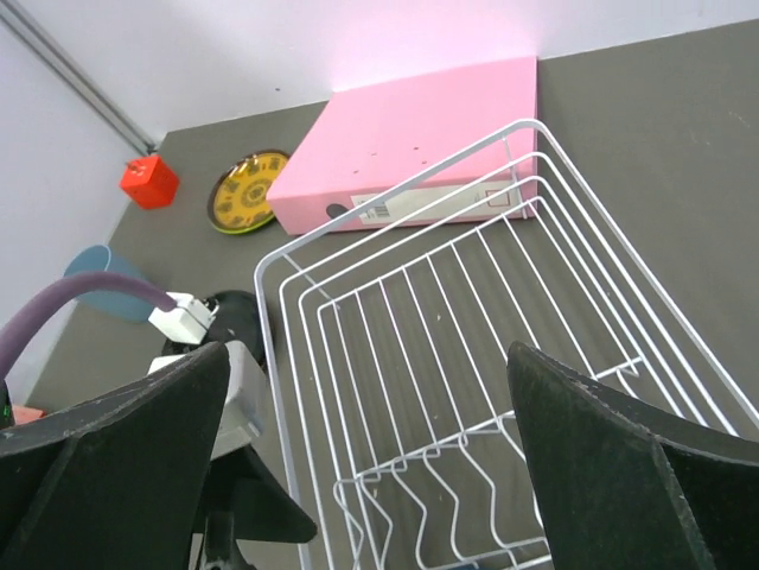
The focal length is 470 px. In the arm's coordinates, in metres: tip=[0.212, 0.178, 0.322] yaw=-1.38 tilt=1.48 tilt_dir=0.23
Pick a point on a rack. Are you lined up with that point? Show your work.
Rack: at (396, 329)
Where the gripper would land, going straight down: (499, 508)
Gap right in the image ≈ -0.084 m
Gap up in the image ≈ 0.182 m
Image right, in the arm's axes = (cos(yaw), sin(yaw)) = (cos(-1.38), sin(-1.38)) = (0.190, -0.982)
Image up, in the arm's axes = (-sin(yaw), cos(yaw)) = (0.982, 0.190)
Move = gap right × image right + gap up × image up = -0.084 × (0.190, -0.982) + 0.182 × (0.982, 0.190) = (0.163, 0.117) m
Target = tip + move = (0.212, 0.178) + (0.163, 0.117) = (0.375, 0.295) m
Length of the move = √(0.163² + 0.117²) = 0.201 m
Lined up (within 0.02 m)? 0.201 ≥ 0.02, so no
